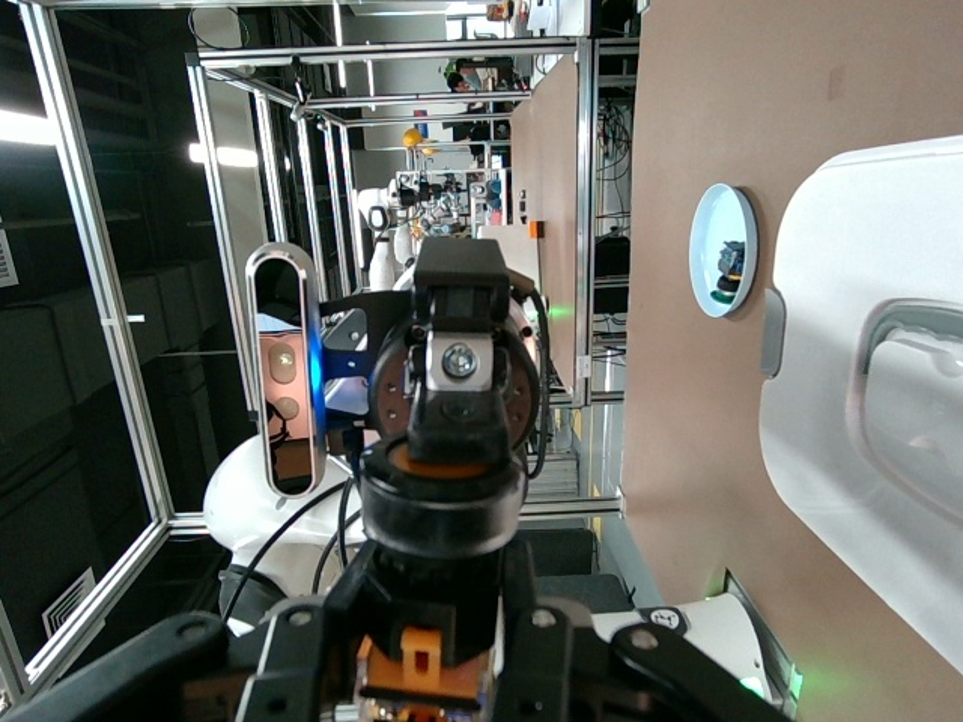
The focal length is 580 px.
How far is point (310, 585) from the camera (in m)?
0.642
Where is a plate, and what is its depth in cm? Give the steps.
Location: (724, 218)
Opposite edges: (723, 184), (723, 315)
Apparent size = 315 − 184 = 131 px
True size ≈ 17.8 cm
Distance = focal length × true size ÷ apparent size = 580 × 17.8 ÷ 131 = 78.8 cm
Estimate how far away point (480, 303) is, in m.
0.170
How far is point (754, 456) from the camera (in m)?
0.768
